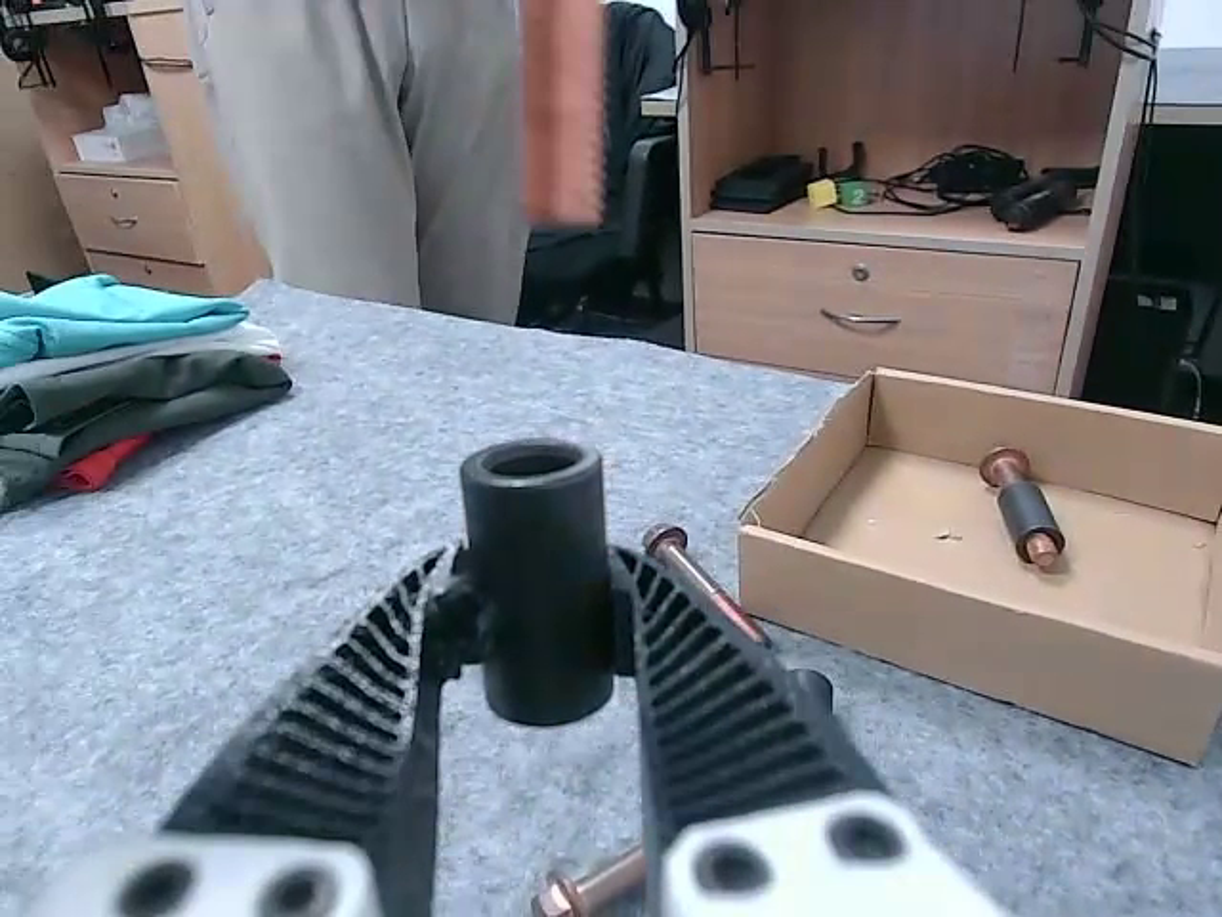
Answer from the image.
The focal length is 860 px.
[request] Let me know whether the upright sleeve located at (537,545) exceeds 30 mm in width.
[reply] no
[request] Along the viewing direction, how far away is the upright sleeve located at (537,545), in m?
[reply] 0.115 m
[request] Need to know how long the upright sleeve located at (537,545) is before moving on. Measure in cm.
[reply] 4.1 cm
